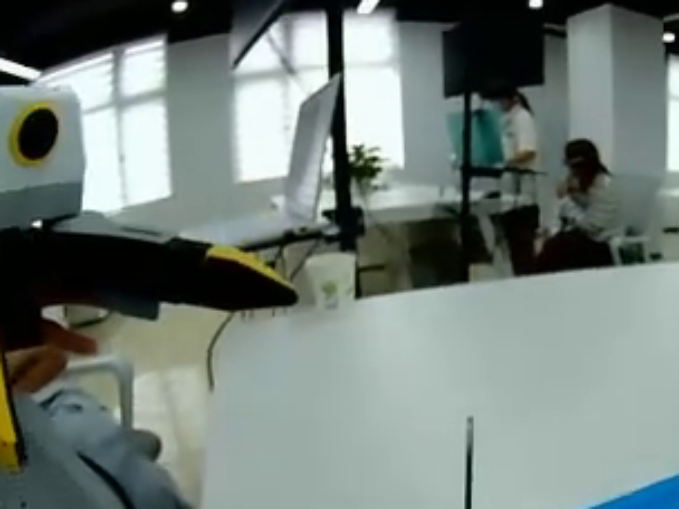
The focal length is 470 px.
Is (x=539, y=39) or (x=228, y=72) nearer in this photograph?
(x=539, y=39)

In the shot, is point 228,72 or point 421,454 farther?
point 228,72

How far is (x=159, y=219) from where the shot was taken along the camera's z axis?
417.1cm

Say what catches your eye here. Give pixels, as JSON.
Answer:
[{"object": "tweezers", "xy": [470, 496]}]

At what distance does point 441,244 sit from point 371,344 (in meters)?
2.266

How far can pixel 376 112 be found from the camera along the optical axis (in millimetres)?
4343

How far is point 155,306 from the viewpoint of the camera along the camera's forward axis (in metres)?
0.220

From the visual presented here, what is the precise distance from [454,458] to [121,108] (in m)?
4.502

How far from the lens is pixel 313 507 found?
11.03 inches

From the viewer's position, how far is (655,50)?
3246 millimetres

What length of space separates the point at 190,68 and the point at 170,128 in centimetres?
57.9

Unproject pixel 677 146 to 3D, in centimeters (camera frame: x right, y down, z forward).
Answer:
(361.5, -143.2, 421.4)

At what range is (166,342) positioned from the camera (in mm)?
2908

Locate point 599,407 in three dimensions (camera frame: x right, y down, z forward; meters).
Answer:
(0.221, 0.128, 0.344)

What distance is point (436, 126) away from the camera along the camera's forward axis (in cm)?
447.0

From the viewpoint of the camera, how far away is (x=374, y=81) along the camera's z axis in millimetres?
4299

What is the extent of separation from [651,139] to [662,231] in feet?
3.236
